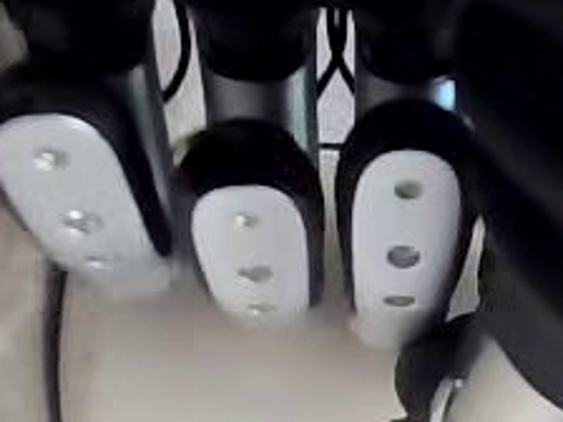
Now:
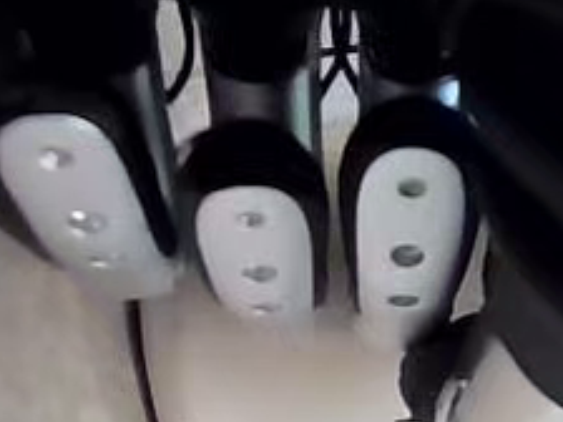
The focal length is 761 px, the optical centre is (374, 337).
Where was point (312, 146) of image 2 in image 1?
on the gripper
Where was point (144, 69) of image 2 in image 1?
on the gripper
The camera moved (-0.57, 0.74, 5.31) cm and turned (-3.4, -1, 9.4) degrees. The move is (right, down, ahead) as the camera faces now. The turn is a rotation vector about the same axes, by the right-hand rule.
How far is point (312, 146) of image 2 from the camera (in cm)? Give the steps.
Match in image 1: it moves with the camera, so can't triangulate
Estimated depth ~ 12.2 cm
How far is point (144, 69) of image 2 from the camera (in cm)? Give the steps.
Match in image 1: it moves with the camera, so can't triangulate
Estimated depth ~ 9.3 cm
